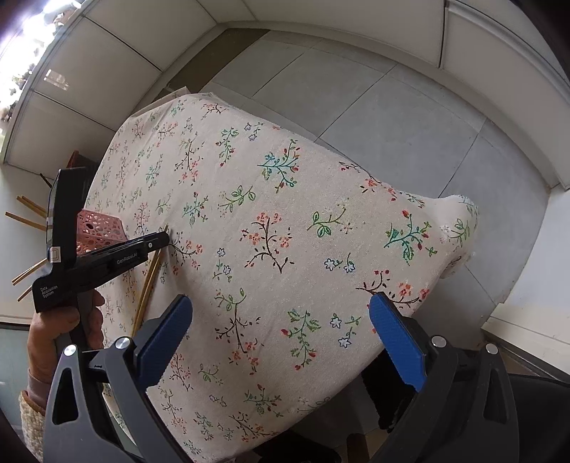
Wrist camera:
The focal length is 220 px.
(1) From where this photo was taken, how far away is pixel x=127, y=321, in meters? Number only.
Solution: 0.274
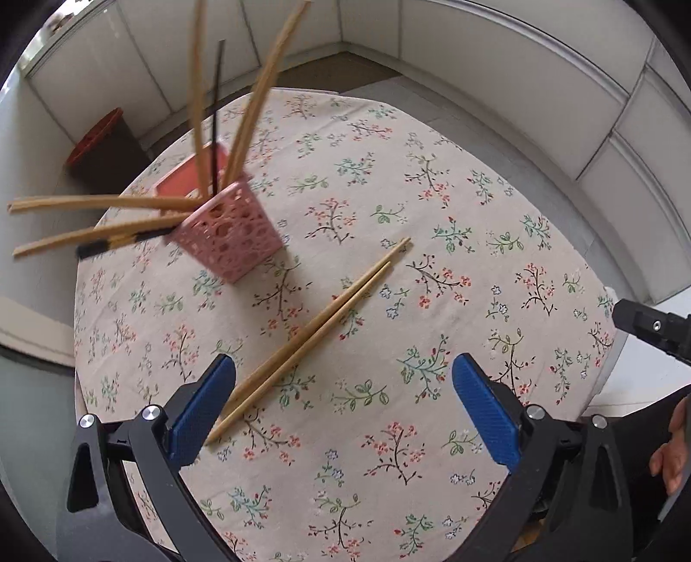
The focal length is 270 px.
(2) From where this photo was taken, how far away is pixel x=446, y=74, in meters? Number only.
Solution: 0.622
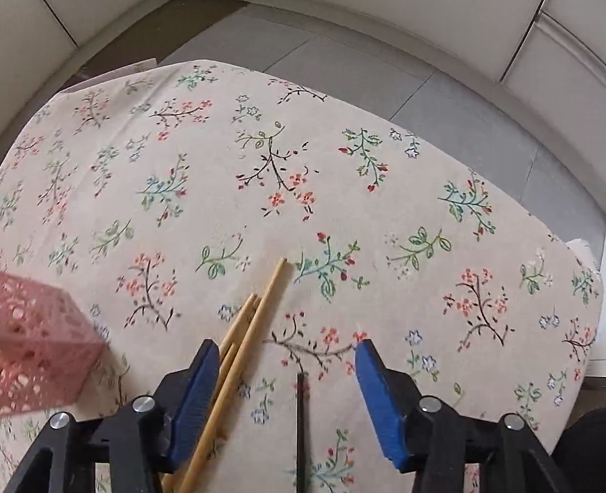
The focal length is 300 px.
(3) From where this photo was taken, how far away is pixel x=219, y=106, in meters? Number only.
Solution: 0.226
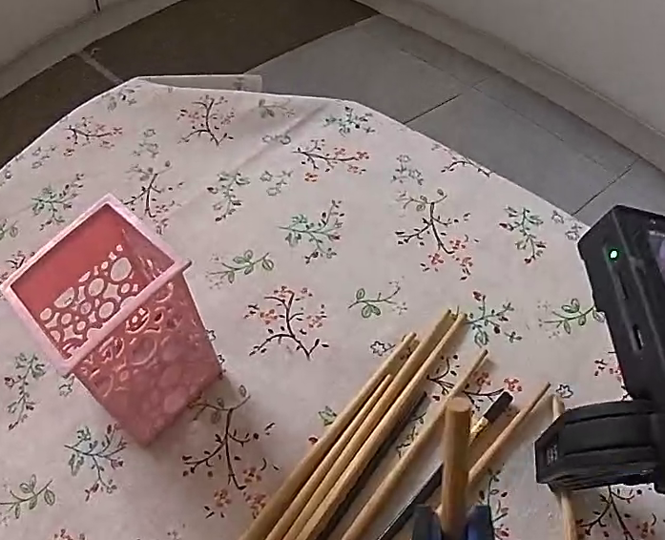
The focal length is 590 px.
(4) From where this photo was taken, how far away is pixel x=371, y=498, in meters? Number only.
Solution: 0.287
